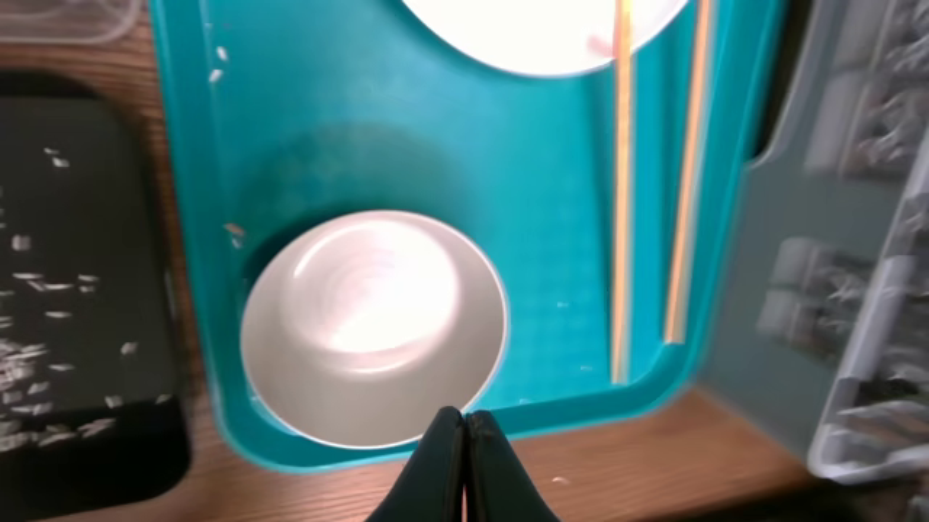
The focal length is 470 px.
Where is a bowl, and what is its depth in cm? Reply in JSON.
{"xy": [375, 321], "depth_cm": 26.0}
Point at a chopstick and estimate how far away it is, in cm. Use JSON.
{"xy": [691, 168], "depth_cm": 28.3}
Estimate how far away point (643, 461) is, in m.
0.37
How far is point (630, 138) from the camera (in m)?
0.27
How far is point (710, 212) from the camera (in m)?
0.29
